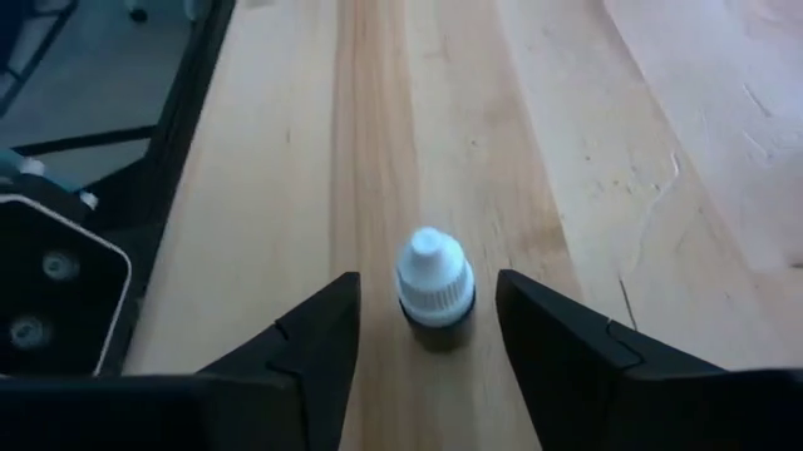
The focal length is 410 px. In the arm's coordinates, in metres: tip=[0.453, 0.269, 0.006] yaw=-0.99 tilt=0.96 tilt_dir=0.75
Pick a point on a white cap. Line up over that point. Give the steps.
White cap: pixel (437, 295)
Going straight down, the gripper lands at: (438, 293)
Error right in the picture ≈ 0.003 m
Error up in the picture ≈ -0.012 m
Picture right, in the arm's axes = (cos(yaw), sin(yaw)) = (cos(-0.99), sin(-0.99)) = (0.549, -0.836)
Picture up, in the arm's axes = (-sin(yaw), cos(yaw)) = (0.836, 0.549)
Move = error right × picture right + error up × picture up = 0.003 × (0.549, -0.836) + (-0.012) × (0.836, 0.549) = (-0.008, -0.009) m
New position = tip + move = (0.453, 0.269) + (-0.008, -0.009) = (0.445, 0.260) m
Distance to move = √((-0.008)² + (-0.009)²) = 0.012 m
Lined up already (within 0.02 m)? 0.012 < 0.02, so yes
